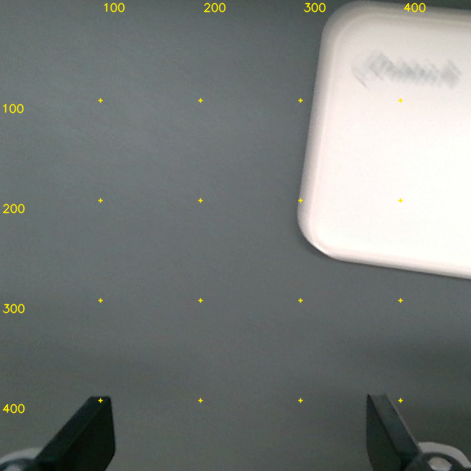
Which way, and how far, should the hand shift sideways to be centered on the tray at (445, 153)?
17.0 cm to the right

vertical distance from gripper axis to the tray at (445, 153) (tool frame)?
13.7 cm up

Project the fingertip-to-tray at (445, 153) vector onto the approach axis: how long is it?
24.2 cm

